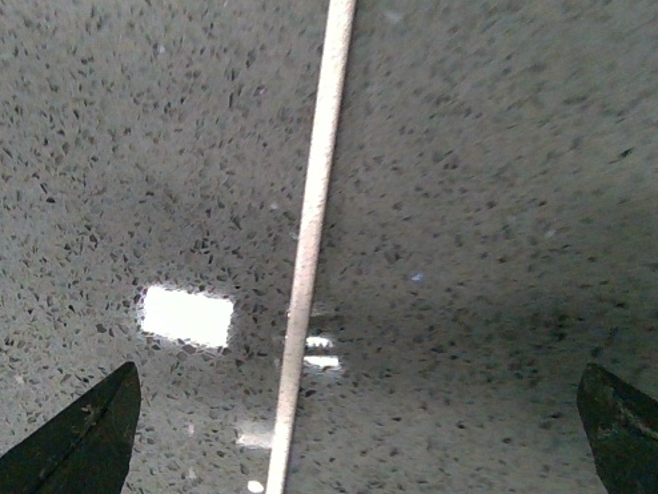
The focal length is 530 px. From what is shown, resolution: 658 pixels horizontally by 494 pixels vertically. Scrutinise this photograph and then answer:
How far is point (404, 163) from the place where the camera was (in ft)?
0.488

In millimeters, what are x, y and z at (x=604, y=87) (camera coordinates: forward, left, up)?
(143, -73, 42)

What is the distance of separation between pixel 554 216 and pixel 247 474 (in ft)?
0.386

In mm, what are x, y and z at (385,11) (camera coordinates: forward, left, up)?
(146, -15, 64)

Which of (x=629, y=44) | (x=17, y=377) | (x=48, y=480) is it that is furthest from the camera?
(x=17, y=377)

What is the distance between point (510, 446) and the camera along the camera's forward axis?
15.4 centimetres

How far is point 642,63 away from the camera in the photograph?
0.142m

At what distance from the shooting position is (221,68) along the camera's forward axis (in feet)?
0.494

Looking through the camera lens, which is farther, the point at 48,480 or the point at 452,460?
the point at 452,460

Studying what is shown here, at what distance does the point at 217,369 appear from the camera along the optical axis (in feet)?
0.519

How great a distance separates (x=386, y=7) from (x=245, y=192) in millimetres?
64

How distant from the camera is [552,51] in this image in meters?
0.144

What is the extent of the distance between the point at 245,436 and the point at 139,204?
0.253ft

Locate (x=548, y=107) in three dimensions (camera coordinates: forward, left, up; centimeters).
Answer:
(14.5, -5.9, 3.7)

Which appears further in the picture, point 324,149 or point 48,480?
point 324,149

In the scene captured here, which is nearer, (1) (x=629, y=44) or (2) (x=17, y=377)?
(1) (x=629, y=44)

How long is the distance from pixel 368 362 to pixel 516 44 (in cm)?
9.6

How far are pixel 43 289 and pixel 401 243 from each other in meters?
0.110

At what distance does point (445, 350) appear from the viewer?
153 millimetres

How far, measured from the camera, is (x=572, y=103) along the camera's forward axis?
14.4 centimetres

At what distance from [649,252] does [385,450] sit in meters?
0.092

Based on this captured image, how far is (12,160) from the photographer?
0.516ft

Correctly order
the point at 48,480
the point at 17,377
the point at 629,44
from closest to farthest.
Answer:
the point at 48,480
the point at 629,44
the point at 17,377
